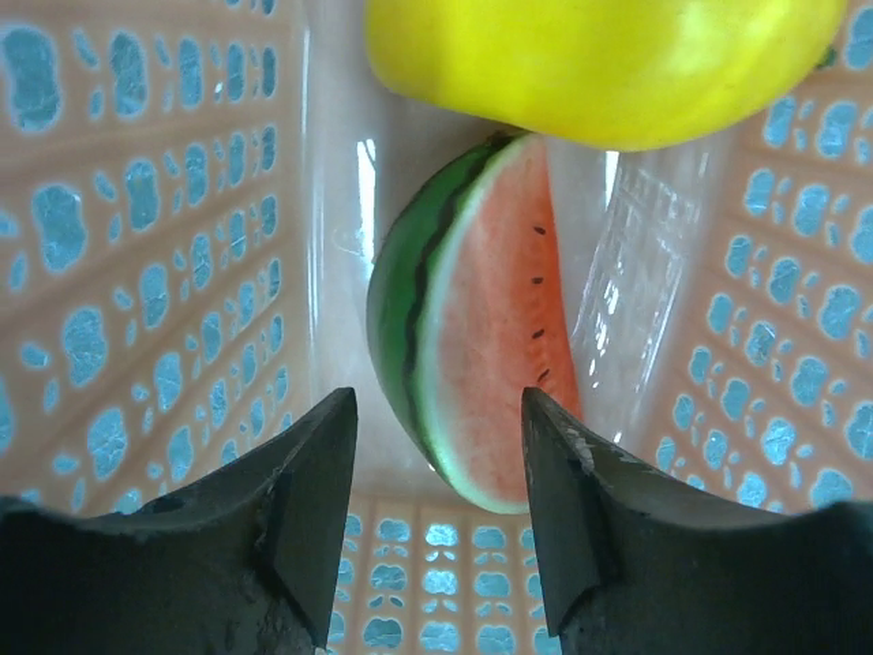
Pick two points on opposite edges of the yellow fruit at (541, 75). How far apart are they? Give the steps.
Actual size ≈ 11.4 cm
Edge pixels: (377, 75), (806, 75)
Size in pixels = 806 − 377 = 429 px
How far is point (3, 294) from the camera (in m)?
0.08
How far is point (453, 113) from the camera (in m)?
0.19
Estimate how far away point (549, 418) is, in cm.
11.3
